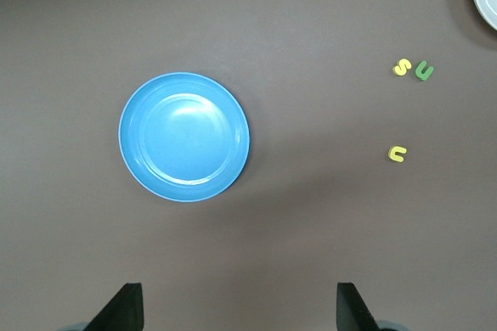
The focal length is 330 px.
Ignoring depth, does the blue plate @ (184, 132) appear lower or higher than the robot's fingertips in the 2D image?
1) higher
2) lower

1) higher

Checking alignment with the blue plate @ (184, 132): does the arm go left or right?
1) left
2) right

1) left

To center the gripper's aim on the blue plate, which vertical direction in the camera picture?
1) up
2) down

1) up

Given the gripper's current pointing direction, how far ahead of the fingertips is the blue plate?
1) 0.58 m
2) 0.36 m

2) 0.36 m

